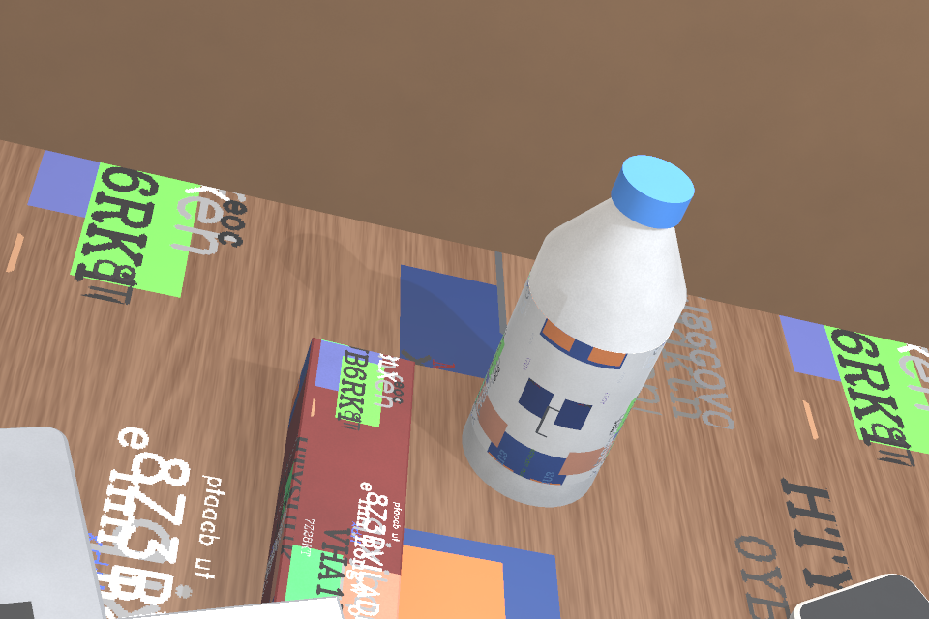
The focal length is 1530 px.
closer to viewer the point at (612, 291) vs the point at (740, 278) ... The point at (612, 291)
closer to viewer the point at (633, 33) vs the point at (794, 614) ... The point at (794, 614)
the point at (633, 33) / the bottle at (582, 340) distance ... 9.0 inches
